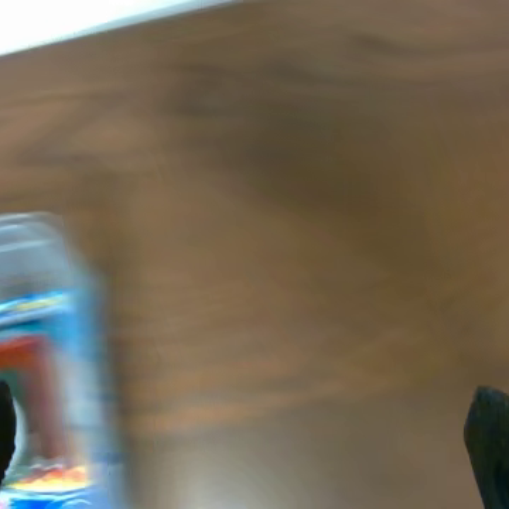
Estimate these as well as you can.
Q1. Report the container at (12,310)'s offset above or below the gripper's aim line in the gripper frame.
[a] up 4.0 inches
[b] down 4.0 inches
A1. [b] down 4.0 inches

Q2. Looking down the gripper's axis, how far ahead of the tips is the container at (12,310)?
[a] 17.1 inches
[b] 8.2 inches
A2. [b] 8.2 inches

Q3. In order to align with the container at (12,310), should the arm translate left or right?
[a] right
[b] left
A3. [b] left

